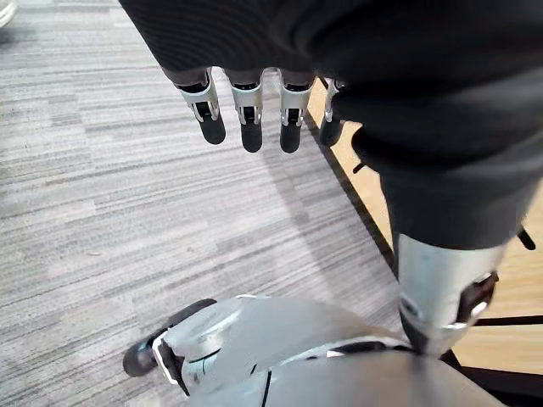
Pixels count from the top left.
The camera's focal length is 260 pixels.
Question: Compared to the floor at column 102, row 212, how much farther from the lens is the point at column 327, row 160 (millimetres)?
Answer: 296 millimetres

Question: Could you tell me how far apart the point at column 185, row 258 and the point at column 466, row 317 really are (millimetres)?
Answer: 590 millimetres

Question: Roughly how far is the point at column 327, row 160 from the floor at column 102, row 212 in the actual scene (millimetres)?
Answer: 665 millimetres

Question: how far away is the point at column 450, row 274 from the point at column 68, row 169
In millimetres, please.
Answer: 761 millimetres

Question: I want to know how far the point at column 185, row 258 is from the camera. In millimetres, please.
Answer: 601 millimetres

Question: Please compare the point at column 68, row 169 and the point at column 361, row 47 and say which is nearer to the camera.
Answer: the point at column 361, row 47

